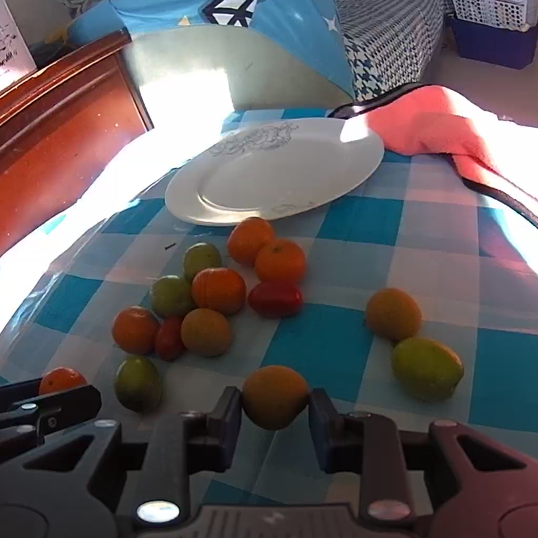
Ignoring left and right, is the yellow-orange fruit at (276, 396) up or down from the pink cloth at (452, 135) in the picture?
Down
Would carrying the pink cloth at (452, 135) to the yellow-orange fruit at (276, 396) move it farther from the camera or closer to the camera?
Closer
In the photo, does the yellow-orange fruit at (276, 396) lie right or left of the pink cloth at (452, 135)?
Left
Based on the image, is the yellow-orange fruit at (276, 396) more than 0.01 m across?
Yes
